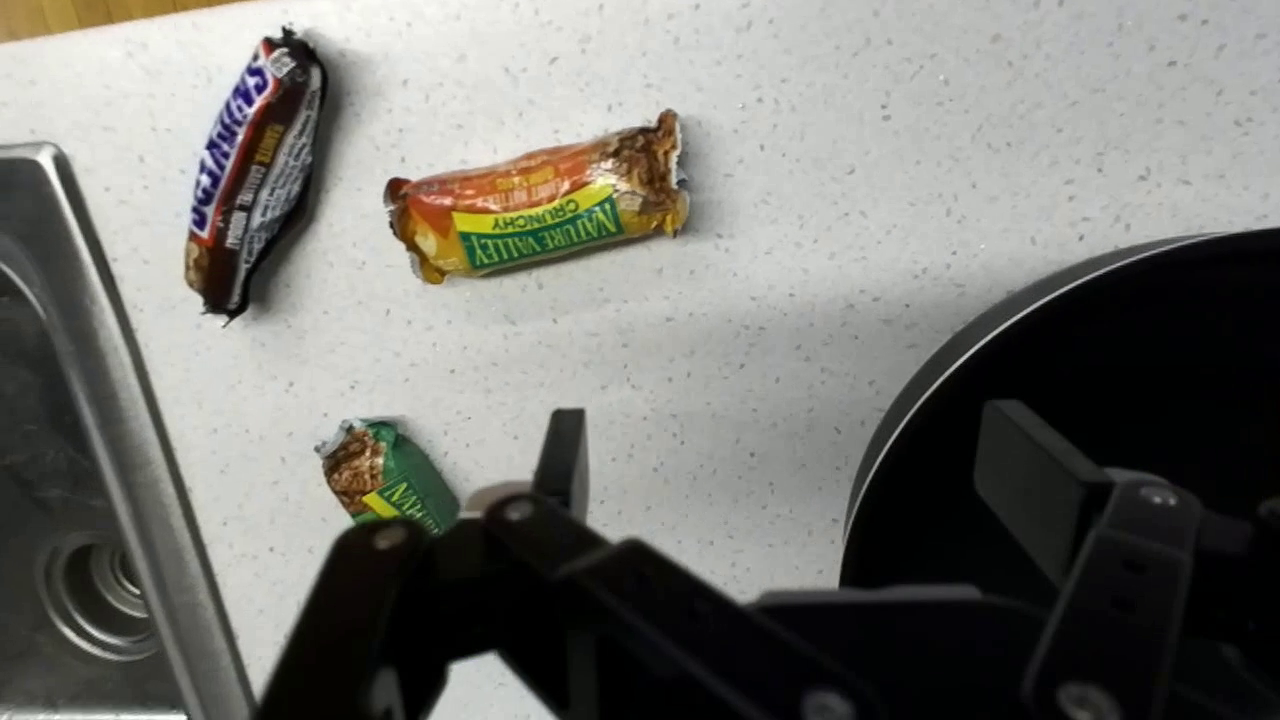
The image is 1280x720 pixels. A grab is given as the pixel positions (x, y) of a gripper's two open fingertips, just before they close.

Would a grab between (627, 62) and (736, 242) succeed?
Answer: No

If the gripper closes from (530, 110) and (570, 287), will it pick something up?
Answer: Yes

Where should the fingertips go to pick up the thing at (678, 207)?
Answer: [[525, 125], [566, 276]]

